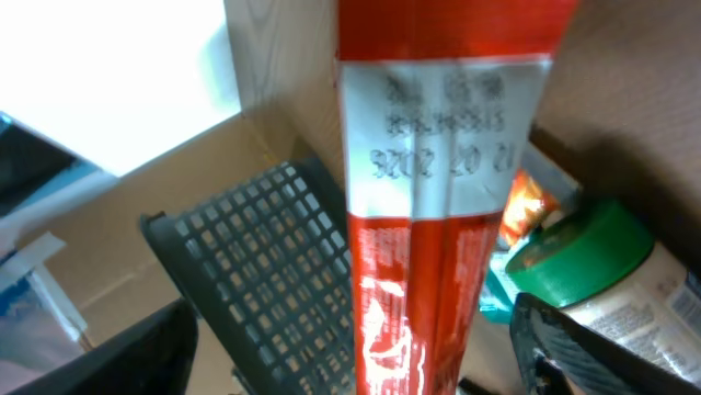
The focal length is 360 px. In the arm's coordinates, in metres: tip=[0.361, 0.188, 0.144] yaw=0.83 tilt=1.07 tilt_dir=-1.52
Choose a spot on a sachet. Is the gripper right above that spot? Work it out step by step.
Sachet: at (439, 198)
Where the gripper would land: (663, 69)
Offset right in the image ≈ -0.005 m
Offset up in the image ≈ 0.036 m, ignoring height (the point only appears below the landing spot because of the viewpoint)
Image right, in the arm's axes = (cos(yaw), sin(yaw)) = (cos(0.83), sin(0.83)) = (0.675, 0.738)
Image up, in the arm's axes = (-sin(yaw), cos(yaw)) = (-0.738, 0.675)
Move = offset right × image right + offset up × image up = -0.005 × (0.675, 0.738) + 0.036 × (-0.738, 0.675) = (-0.030, 0.021) m
Target = tip + move = (0.361, 0.188) + (-0.030, 0.021) = (0.331, 0.209) m
Distance to move = √((-0.030)² + 0.021²) = 0.037 m
Lined up (within 0.02 m)? 0.037 ≥ 0.02, so no
